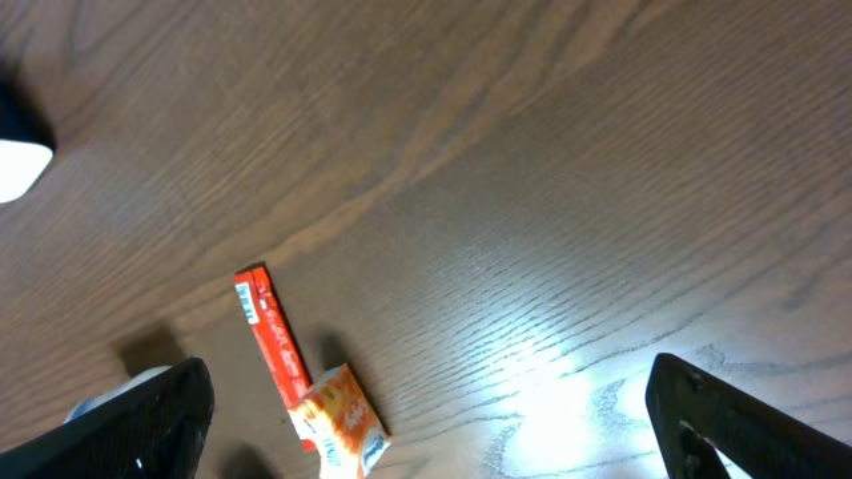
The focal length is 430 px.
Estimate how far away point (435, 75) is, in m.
0.27
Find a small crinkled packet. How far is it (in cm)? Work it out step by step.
Pixel: (336, 419)
Edges: (314, 442), (372, 409)
Size in pixels = sqrt((372 - 314)^2 + (442 - 409)^2) = 67 px
True size ≈ 5.0 cm
Depth = focal length * true size / size in pixels = 430 * 5.0 / 67 = 32.1 cm
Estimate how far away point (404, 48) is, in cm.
27.0
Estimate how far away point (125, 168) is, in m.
0.36
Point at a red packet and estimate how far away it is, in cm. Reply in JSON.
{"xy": [264, 313], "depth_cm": 33.7}
